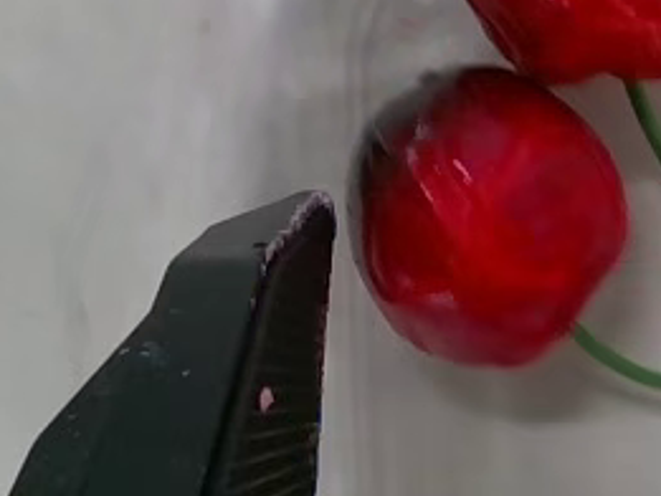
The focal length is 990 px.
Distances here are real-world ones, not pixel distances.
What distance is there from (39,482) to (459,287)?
54mm

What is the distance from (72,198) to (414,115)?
0.05 metres

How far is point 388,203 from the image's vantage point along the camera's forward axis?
0.367 feet

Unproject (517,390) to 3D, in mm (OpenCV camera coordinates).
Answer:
(23, 18, 124)

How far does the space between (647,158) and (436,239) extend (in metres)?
0.03

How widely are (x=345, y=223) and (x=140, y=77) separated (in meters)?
0.03

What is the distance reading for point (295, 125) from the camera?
5.12 inches

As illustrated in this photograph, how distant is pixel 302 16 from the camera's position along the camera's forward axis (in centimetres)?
12.9

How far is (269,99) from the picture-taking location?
0.429ft

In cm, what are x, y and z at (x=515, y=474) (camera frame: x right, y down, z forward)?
(2.3, 2.8, 12.5)

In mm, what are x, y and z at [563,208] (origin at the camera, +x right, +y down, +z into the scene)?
(26, -4, 109)

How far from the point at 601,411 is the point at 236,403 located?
65 millimetres

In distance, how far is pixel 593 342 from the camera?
0.12m

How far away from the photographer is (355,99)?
12.7 cm

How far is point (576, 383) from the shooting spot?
12.2 centimetres

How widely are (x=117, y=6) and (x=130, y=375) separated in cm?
7.7

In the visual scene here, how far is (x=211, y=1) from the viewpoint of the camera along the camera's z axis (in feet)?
0.43

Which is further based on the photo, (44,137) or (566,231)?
(44,137)

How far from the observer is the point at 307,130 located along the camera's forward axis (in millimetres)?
130
